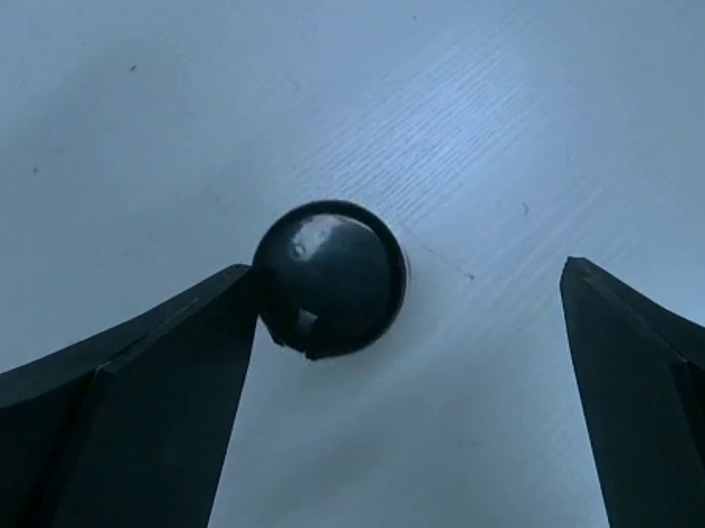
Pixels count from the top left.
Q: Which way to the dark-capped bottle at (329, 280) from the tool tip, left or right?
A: left
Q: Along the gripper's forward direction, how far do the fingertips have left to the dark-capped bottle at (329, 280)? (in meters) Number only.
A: 0.006
